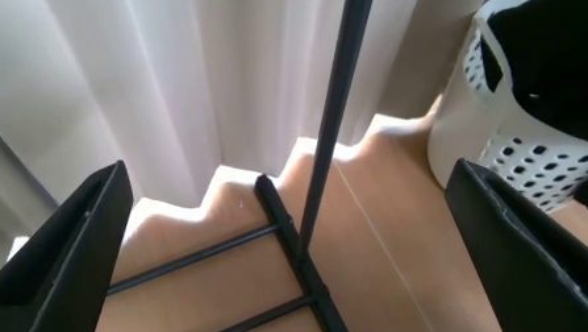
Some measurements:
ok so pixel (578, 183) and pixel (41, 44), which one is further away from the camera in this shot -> Pixel (578, 183).
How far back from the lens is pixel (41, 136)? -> Approx. 559 mm.
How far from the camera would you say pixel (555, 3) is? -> Approx. 601 mm.
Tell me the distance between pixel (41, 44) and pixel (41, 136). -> Approx. 125 mm.
